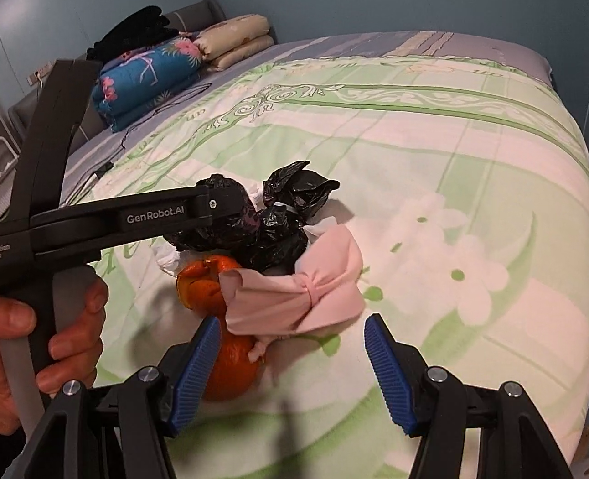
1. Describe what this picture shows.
A hand-held gripper with dark jaws is over a bed with a patterned cover, where a pink knotted cloth, some crumpled black plastic and orange objects lie together.
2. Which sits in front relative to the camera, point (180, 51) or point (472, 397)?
point (472, 397)
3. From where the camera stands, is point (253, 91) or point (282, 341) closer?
point (282, 341)
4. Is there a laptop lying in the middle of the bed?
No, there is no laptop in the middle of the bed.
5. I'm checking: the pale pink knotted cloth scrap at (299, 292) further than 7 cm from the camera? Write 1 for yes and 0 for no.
1
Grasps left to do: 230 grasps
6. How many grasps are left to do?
There are 230 grasps left to do.
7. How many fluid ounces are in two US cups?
There are 16 US fluid ounces in two US cups.
